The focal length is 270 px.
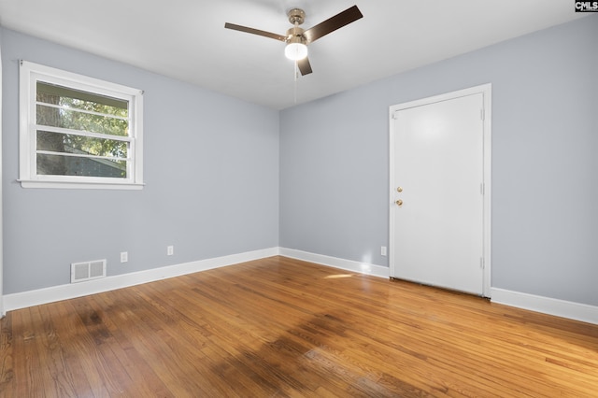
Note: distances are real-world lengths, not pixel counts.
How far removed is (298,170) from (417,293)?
270 cm

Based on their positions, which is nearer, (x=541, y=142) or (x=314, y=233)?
(x=541, y=142)

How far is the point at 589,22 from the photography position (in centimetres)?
239

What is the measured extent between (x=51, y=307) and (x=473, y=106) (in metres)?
4.80

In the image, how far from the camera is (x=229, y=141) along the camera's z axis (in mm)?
4402

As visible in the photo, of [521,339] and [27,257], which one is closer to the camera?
[521,339]

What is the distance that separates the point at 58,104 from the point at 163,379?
3003 mm

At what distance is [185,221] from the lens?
3867 mm

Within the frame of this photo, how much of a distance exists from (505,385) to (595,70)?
2.70 meters

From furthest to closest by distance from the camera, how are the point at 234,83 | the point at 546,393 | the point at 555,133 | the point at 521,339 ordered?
1. the point at 234,83
2. the point at 555,133
3. the point at 521,339
4. the point at 546,393

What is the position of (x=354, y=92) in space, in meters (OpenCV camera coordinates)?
(0.82, -1.57, 4.04)

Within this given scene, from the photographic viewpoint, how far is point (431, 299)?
294 cm

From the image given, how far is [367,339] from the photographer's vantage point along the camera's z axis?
6.86ft

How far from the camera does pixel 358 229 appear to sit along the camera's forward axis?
401cm

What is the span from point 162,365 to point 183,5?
2.73m

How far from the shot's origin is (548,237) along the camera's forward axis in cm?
257

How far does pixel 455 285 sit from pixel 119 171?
4185mm

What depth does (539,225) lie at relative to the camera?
2617 millimetres

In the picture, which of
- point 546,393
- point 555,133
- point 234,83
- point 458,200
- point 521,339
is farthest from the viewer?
point 234,83

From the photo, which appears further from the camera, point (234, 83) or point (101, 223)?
point (234, 83)

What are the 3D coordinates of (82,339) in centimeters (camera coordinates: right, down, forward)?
(-165, 107, 209)

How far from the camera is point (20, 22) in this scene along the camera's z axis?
8.20ft

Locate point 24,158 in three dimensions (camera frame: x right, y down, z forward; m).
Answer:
(-2.67, -0.40, 2.66)
